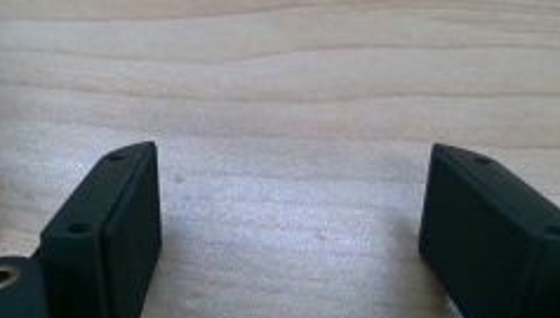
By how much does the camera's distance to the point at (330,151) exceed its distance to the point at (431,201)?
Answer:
2.5 centimeters.
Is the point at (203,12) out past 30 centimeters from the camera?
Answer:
No.
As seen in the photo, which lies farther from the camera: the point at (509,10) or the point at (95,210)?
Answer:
The point at (509,10).
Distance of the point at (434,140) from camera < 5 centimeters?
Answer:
No.
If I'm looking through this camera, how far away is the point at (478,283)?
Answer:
7.9 centimeters.
